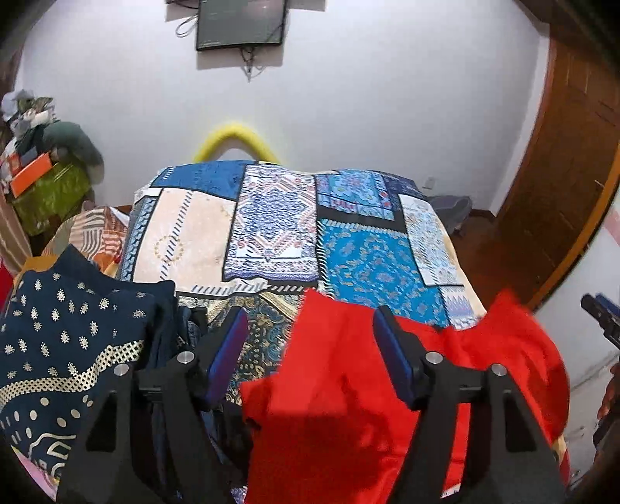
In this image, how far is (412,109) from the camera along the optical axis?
1061 millimetres

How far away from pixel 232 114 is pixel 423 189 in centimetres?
128.1

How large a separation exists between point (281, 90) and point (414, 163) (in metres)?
0.90

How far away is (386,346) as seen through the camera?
93 mm

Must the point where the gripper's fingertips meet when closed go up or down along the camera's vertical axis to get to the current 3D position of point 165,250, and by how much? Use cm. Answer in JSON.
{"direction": "up", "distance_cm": 3.4}

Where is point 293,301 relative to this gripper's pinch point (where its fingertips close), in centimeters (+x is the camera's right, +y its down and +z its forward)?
(-2.4, 4.0, 21.2)

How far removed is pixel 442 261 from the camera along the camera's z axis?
50.1cm

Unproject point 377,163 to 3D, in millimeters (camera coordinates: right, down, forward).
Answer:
(396, -508, 1299)

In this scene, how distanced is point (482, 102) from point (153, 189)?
1762 mm

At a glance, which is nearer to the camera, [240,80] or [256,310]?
[256,310]

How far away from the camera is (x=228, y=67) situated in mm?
796

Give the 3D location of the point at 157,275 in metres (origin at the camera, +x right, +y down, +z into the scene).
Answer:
(-0.245, 0.040, 0.326)

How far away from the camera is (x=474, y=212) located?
1693mm

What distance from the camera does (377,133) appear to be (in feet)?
3.80

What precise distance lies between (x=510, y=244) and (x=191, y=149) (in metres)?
2.39

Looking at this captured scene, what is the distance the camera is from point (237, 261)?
40.3 centimetres

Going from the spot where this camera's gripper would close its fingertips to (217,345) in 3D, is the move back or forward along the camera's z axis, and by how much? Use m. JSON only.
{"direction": "back", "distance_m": 0.050}

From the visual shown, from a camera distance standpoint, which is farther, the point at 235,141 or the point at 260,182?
the point at 235,141

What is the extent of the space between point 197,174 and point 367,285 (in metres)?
0.43

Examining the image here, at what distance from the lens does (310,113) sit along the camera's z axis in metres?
1.04

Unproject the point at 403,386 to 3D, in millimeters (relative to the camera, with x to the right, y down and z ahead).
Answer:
(33, 49, 70)

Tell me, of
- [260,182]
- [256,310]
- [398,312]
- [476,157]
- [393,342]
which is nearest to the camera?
[393,342]

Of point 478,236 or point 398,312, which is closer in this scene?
point 398,312

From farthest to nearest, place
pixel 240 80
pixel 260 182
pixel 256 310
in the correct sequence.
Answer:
pixel 240 80 → pixel 260 182 → pixel 256 310

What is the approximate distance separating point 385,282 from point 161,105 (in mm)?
1228

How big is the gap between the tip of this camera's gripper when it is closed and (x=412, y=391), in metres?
0.08

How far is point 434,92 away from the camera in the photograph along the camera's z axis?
98.2 centimetres
